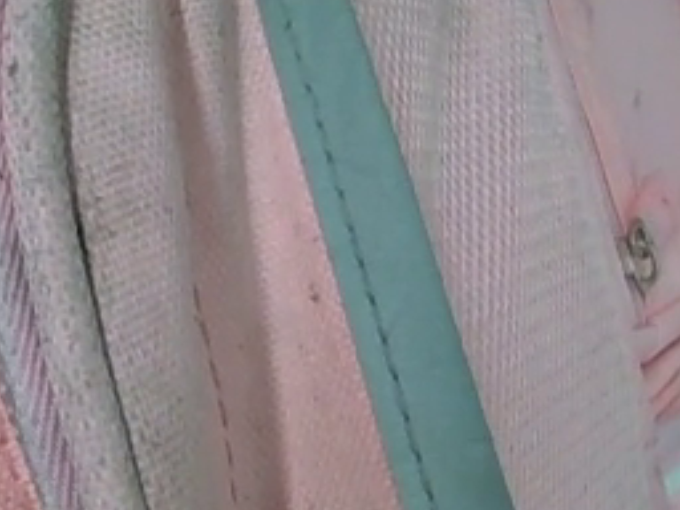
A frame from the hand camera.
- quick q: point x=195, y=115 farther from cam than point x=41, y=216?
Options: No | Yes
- Yes
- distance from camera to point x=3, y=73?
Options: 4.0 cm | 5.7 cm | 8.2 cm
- 8.2 cm
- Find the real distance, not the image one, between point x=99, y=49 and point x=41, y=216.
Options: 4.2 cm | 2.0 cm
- 2.0 cm
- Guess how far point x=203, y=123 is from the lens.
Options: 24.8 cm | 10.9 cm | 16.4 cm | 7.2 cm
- 10.9 cm
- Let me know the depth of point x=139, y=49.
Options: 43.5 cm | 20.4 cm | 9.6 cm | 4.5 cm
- 9.6 cm
